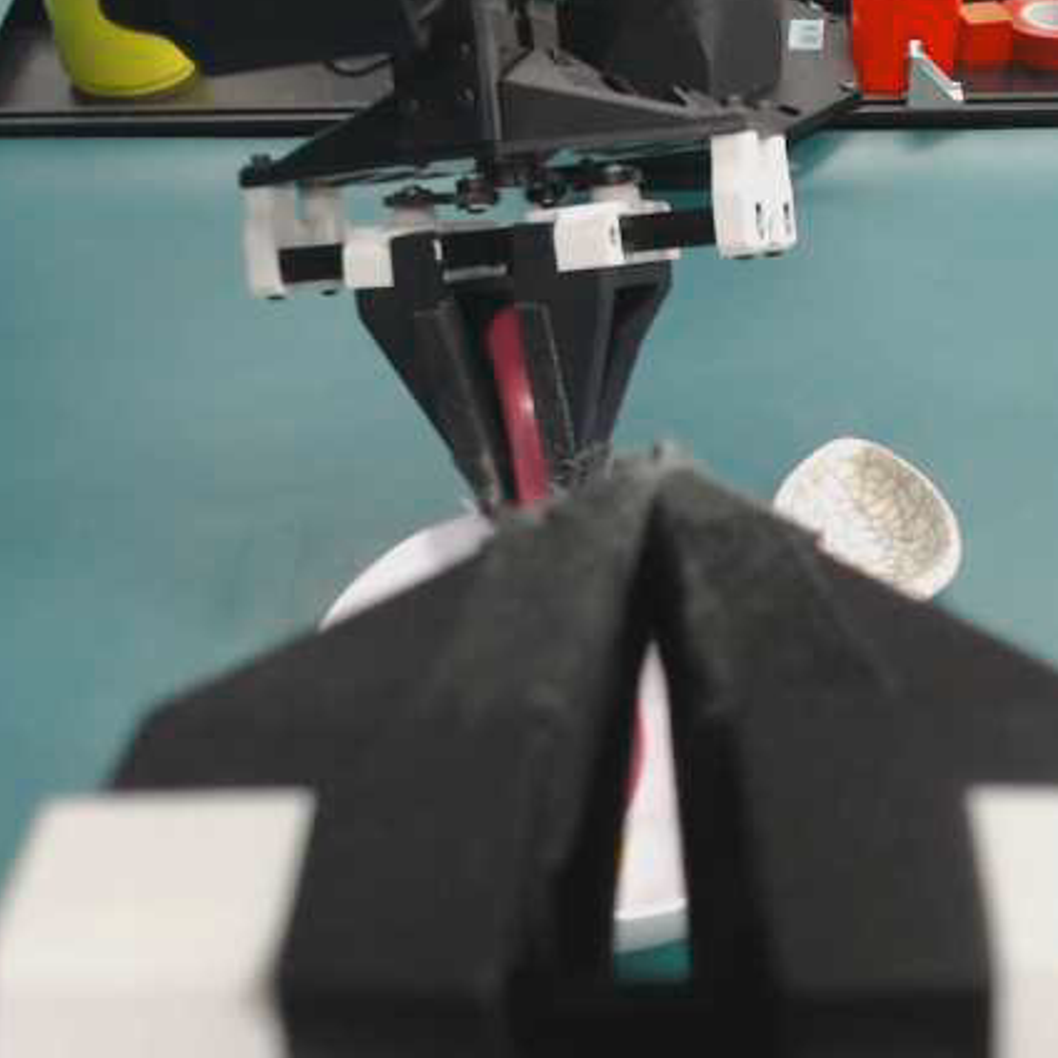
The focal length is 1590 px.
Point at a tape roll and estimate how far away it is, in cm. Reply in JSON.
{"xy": [1054, 26], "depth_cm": 93.6}
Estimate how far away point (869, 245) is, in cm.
74.8
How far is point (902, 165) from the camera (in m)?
0.814
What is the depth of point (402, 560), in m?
0.508
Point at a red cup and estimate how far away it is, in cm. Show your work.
Position in the image: (907, 6)
Edge pixels: (852, 17), (959, 17)
Apparent size = 959 − 852 = 107 px
Actual size ≈ 5.8 cm
Depth = focal length × actual size ÷ apparent size = 1590 × 5.8 ÷ 107 = 86.2 cm
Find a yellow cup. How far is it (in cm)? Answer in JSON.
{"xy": [76, 43], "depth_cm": 87.0}
